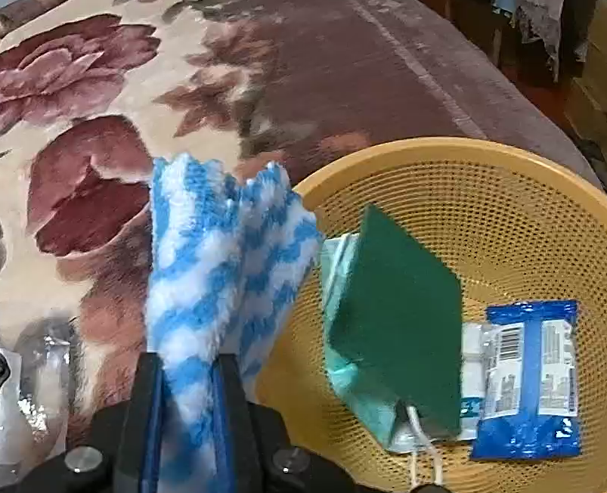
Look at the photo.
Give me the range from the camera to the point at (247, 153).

About 0.480 m.

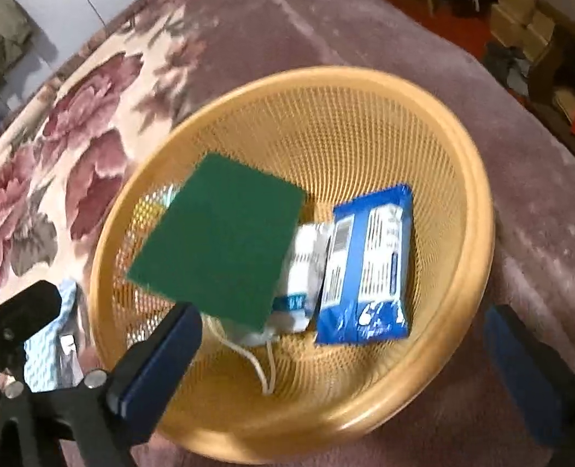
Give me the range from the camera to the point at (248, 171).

About 0.296 m.

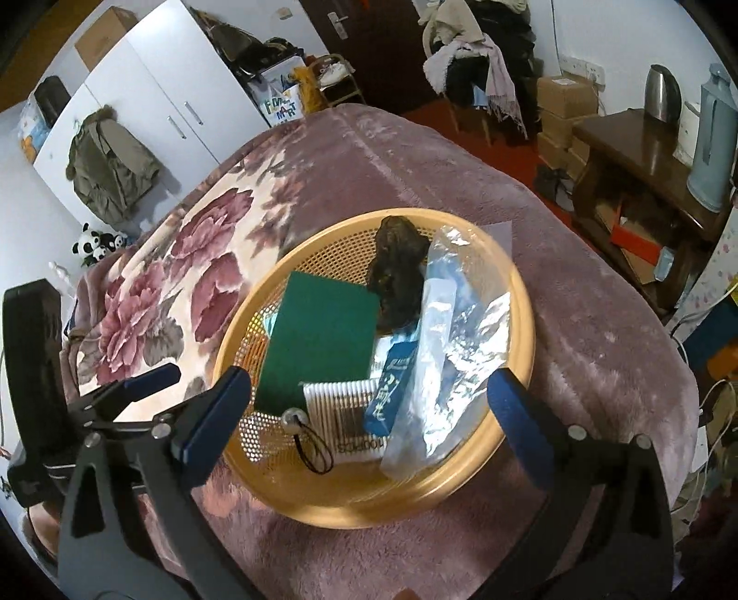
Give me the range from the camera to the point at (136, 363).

About 0.618 m.

